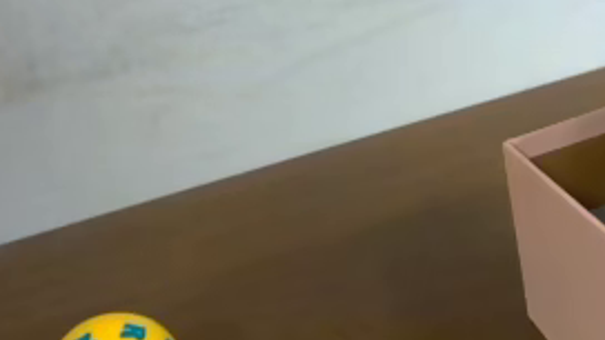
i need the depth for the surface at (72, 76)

around 0.591 m

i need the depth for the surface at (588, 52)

around 0.622 m

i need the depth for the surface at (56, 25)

around 0.576 m

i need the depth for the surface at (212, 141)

around 0.621 m

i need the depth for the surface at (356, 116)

around 0.624 m

